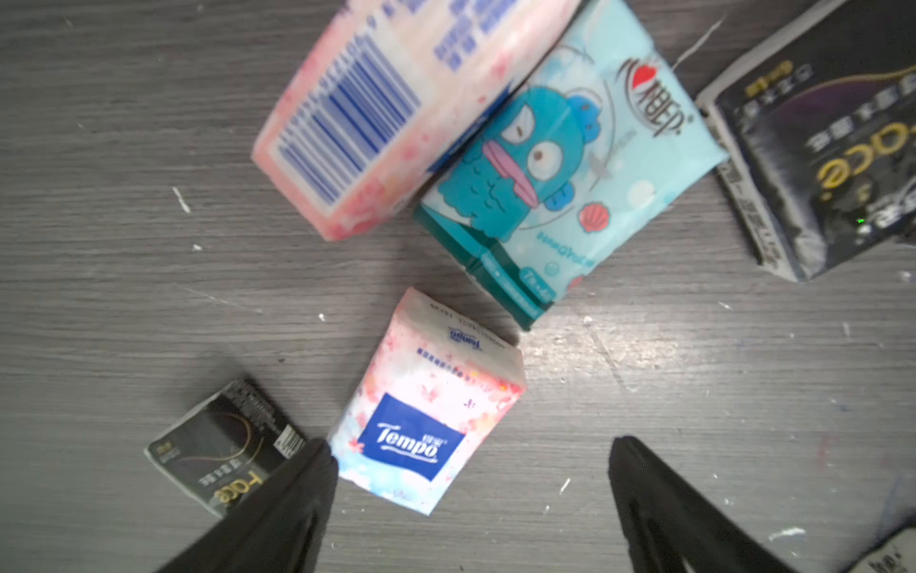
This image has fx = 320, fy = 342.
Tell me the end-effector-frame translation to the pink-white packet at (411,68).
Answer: 10 mm left; 94 mm up; 9 mm forward.
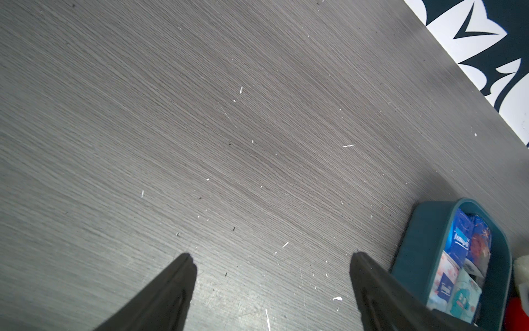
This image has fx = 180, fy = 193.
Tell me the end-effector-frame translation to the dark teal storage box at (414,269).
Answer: 207 mm right; 161 mm down; 105 mm forward.
